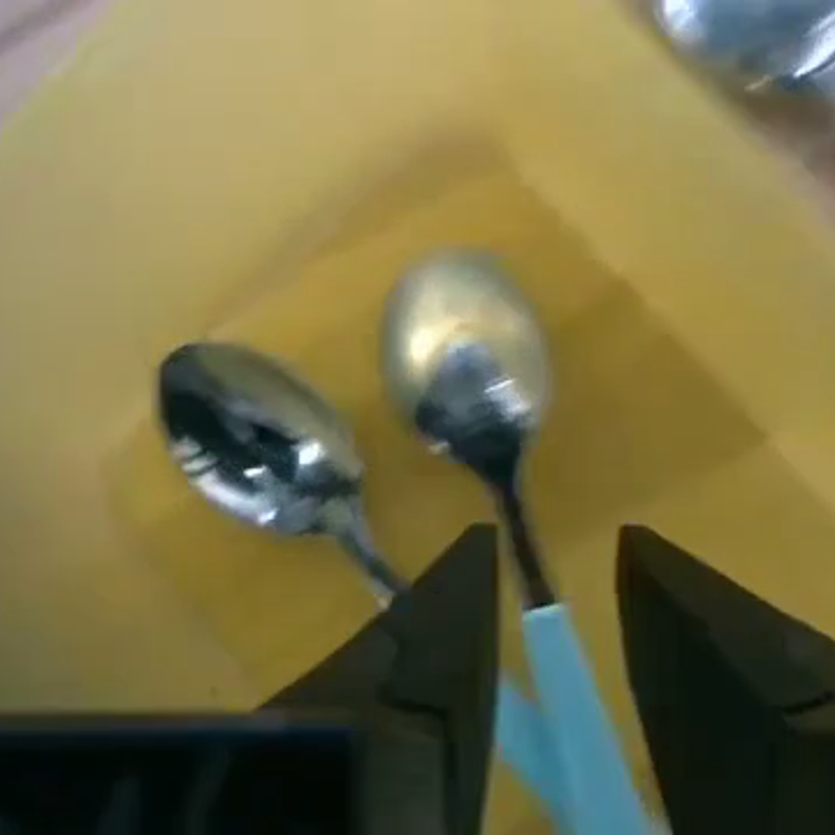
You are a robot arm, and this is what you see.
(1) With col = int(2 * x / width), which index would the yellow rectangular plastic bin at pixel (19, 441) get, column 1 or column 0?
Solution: column 0
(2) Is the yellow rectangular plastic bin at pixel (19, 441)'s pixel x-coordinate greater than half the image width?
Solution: no
